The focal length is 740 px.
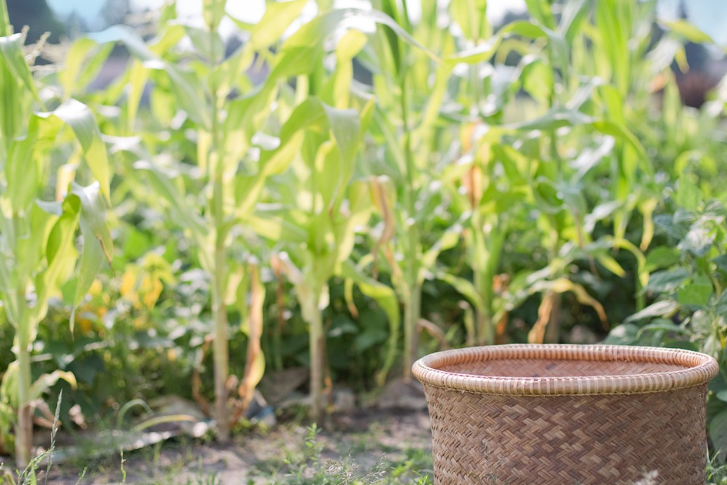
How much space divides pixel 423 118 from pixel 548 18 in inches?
19.5

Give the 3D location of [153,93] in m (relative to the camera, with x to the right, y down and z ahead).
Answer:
(-0.74, -0.53, 2.63)

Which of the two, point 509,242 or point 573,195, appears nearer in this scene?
point 573,195

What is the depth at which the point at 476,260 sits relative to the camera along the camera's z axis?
91.9 inches

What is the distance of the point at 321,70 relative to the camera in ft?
7.22

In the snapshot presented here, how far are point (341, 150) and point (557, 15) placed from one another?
8.42 ft

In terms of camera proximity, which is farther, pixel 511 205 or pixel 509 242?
pixel 509 242

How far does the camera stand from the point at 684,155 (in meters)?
3.11

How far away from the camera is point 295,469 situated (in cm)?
164

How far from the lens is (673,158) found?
340 centimetres

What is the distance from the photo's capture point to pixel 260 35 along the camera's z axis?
188cm

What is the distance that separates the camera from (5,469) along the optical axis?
1480 mm

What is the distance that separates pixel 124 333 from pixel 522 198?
1273mm

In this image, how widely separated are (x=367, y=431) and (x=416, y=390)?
0.98 ft

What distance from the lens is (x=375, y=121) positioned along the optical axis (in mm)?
2227

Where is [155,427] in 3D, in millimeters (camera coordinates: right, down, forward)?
(-614, 546, 2213)

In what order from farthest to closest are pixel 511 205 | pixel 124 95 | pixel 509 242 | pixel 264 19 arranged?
pixel 124 95 → pixel 509 242 → pixel 511 205 → pixel 264 19

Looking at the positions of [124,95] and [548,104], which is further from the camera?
[124,95]

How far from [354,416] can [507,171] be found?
910 mm

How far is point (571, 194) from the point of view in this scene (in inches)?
79.2

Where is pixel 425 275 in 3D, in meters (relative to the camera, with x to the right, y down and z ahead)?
(0.20, 0.11, 2.41)

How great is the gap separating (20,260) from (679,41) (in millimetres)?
2844

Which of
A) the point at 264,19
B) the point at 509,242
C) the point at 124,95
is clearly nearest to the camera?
the point at 264,19
